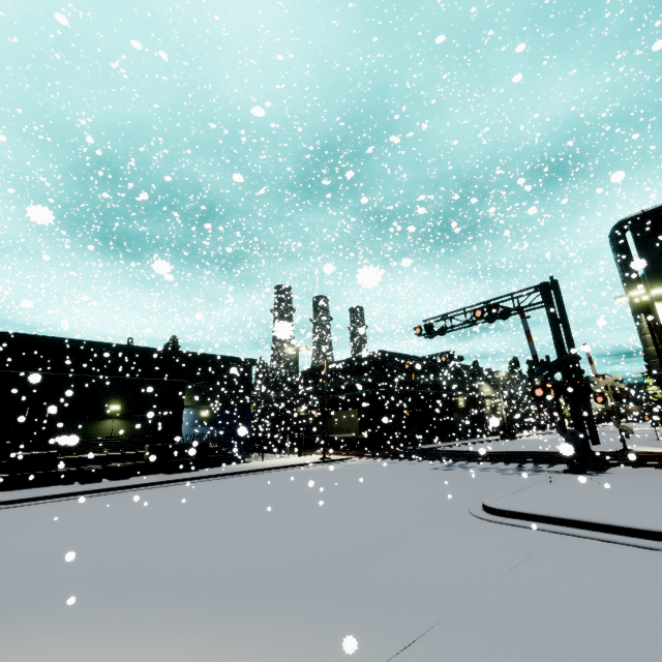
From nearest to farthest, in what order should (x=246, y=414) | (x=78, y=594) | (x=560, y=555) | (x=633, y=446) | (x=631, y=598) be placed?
1. (x=631, y=598)
2. (x=78, y=594)
3. (x=560, y=555)
4. (x=633, y=446)
5. (x=246, y=414)

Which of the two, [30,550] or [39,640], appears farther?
[30,550]

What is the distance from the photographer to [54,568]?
6973 millimetres

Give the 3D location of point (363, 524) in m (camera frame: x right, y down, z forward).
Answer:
(0.89, 5.29, 9.02)

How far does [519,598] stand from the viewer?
493cm

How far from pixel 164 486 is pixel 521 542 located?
17.1m

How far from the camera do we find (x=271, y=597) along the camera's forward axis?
531 centimetres

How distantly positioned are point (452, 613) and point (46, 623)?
589 cm

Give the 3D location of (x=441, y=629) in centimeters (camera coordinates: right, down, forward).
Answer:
(142, 384, 426)

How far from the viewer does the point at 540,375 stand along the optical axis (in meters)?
15.7

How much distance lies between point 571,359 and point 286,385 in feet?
138

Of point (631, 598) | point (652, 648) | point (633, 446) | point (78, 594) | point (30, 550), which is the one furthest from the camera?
point (633, 446)

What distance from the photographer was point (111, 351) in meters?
29.9

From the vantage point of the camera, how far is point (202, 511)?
37.9 ft

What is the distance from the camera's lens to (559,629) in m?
4.16

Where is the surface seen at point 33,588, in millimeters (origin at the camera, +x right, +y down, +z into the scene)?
(-5468, 4726, 6086)

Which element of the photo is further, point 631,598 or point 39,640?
point 631,598

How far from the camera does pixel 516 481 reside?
47.2ft

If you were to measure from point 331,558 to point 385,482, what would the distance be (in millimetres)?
9598

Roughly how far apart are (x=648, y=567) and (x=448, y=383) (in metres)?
43.4

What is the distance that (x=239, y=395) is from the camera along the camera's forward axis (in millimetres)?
37719

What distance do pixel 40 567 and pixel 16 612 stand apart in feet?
7.62

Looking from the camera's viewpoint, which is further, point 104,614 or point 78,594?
point 78,594
